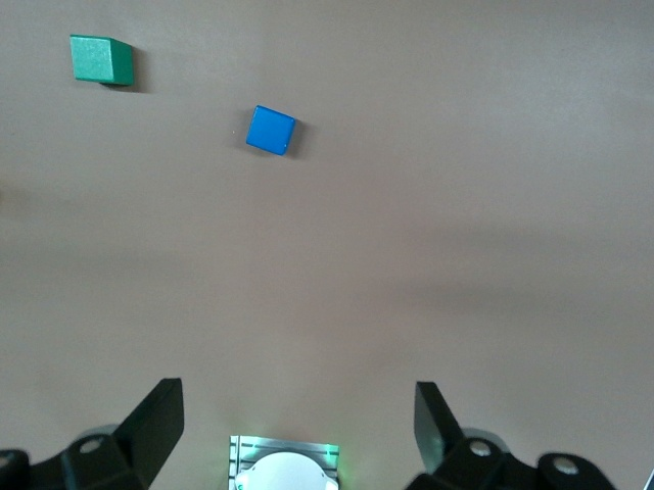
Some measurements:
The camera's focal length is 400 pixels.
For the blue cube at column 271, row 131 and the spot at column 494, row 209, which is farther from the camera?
The spot at column 494, row 209 is farther.
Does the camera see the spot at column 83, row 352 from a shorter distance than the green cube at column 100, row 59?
No.
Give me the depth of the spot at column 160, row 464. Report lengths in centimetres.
The depth is 12.7 centimetres.
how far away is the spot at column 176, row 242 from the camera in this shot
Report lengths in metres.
It's 0.593 metres away.
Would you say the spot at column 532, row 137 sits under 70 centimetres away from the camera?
Yes.
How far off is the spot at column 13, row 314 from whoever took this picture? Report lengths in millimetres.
I'd say 631 millimetres.
